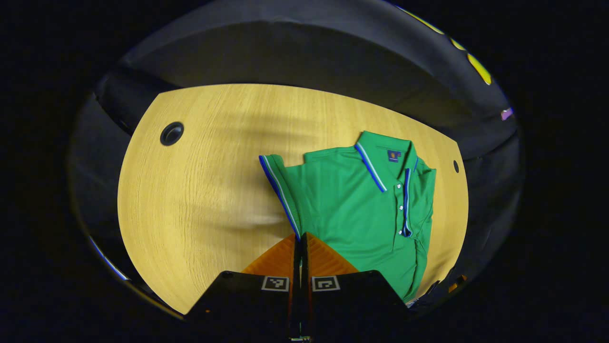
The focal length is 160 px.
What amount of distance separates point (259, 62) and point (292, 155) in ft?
0.739

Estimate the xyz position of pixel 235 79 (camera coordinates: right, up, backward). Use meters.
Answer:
(-0.146, 0.228, -0.241)

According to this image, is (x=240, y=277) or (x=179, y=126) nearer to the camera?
(x=240, y=277)

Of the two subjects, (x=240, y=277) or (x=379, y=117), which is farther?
(x=379, y=117)

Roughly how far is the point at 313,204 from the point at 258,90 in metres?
0.259

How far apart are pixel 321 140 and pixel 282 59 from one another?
7.84 inches

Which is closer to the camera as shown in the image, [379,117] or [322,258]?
[322,258]

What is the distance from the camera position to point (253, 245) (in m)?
0.184

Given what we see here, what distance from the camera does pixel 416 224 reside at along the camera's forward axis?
0.784ft

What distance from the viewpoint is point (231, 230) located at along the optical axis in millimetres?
183

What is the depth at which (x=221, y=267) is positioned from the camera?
163 millimetres

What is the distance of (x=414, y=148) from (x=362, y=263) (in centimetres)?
29.6

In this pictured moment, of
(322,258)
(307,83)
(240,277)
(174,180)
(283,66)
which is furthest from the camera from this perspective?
(307,83)

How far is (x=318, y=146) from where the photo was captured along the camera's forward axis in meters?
0.242

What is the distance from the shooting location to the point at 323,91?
278 mm

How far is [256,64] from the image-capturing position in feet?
0.701

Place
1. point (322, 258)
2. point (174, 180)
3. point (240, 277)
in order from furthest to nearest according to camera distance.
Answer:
point (174, 180) > point (322, 258) > point (240, 277)

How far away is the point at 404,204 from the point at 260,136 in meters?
0.296

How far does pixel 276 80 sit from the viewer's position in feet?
0.853

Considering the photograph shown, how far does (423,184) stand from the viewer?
0.260m

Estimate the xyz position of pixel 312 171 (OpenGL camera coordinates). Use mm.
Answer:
(13, 5, -224)

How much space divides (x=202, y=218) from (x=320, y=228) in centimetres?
17.5

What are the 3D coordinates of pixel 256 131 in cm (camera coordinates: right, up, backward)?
(-7.6, 7.8, -22.7)
